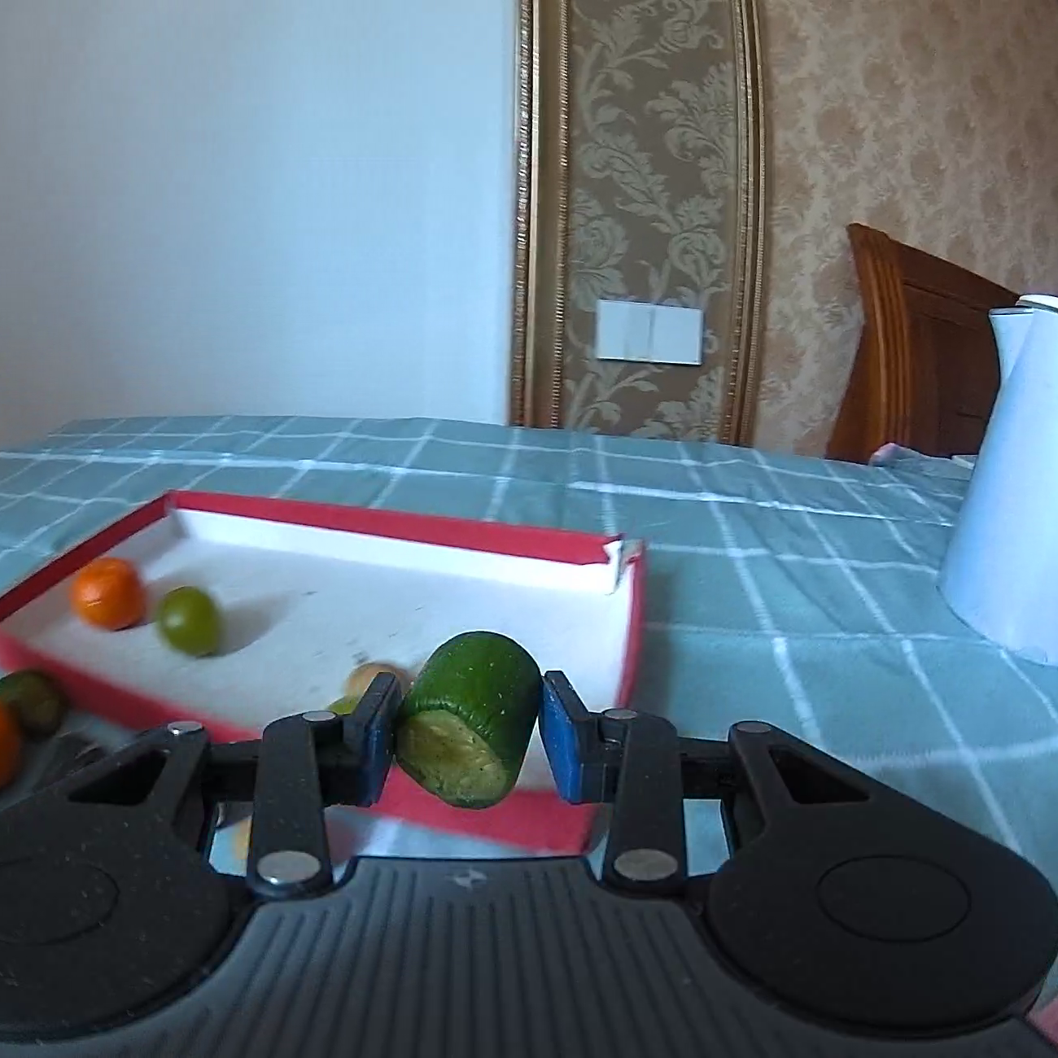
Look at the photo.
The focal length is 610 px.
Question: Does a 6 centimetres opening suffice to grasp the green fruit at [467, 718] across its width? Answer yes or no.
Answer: yes

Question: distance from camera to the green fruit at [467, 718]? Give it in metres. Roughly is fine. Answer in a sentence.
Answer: The green fruit at [467, 718] is at a depth of 0.11 metres.

